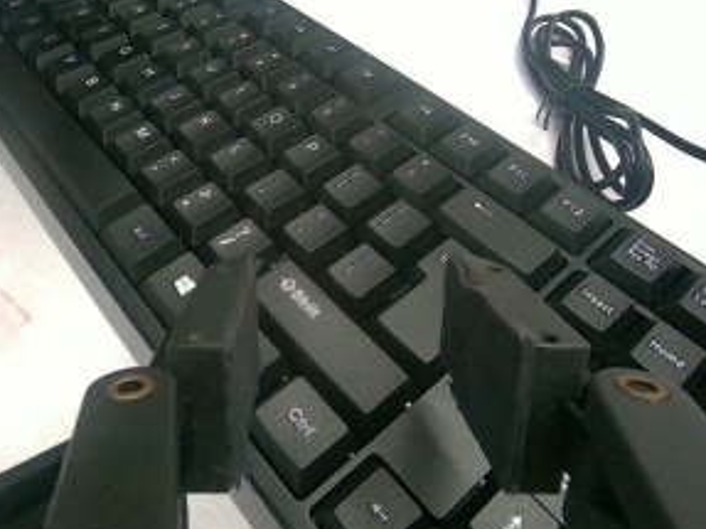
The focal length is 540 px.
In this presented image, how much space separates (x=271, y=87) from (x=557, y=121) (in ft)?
0.37

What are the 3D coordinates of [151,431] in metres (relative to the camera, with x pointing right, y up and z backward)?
(-0.023, -0.019, -0.059)

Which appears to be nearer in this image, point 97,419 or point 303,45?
point 97,419

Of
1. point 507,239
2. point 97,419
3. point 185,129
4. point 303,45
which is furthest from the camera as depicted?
point 303,45

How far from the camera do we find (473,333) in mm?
90

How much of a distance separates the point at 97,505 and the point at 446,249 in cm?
11.5

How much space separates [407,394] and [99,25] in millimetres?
191

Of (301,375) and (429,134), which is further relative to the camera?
(429,134)

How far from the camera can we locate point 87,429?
0.06m

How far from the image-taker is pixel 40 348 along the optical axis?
5.64 inches

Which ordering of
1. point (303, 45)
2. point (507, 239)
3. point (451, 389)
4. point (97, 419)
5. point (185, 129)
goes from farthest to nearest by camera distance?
point (303, 45)
point (185, 129)
point (507, 239)
point (451, 389)
point (97, 419)

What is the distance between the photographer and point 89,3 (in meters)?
0.22

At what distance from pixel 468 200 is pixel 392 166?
0.091 feet

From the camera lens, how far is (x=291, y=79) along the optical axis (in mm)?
191

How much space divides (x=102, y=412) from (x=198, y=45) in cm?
17.6

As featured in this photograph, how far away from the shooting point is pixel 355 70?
0.20m

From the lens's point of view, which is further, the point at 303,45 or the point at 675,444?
the point at 303,45

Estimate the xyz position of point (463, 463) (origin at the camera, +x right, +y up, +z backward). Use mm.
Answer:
(24, -43, -118)

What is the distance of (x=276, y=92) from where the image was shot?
0.19 m

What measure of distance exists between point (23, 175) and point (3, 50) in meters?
0.06

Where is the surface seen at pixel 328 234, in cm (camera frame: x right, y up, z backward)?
(-0.7, 0.8, -14.9)

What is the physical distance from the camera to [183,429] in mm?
66

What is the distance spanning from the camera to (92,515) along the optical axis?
4.8cm
